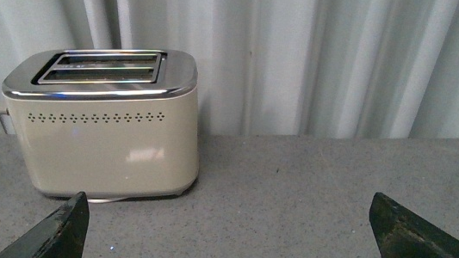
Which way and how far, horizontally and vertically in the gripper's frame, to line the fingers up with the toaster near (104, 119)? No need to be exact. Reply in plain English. It's 12 cm to the left and 14 cm down in the gripper's frame.
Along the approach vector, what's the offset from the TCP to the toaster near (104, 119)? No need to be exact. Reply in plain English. Roughly 29 cm.
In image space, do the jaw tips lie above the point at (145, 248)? Yes.
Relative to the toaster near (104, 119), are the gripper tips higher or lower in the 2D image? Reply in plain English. The gripper tips are lower in the 2D image.
